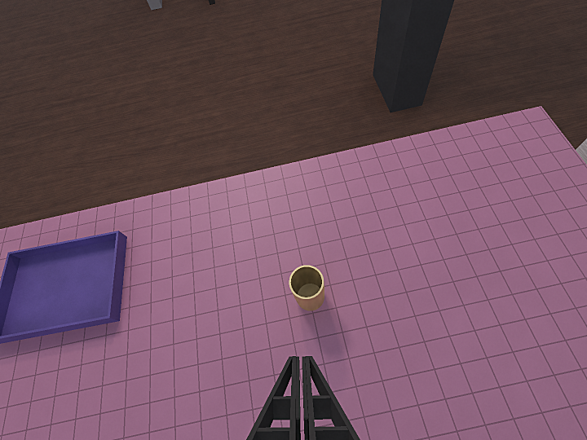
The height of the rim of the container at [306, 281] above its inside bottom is 53 mm.
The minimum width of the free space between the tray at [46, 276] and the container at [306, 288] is 198 mm.
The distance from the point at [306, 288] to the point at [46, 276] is 315 mm.
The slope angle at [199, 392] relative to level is 0 degrees.
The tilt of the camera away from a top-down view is 28 degrees.
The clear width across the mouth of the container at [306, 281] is 29 mm.
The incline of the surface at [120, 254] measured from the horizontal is 89 degrees.
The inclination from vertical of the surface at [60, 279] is 90 degrees.
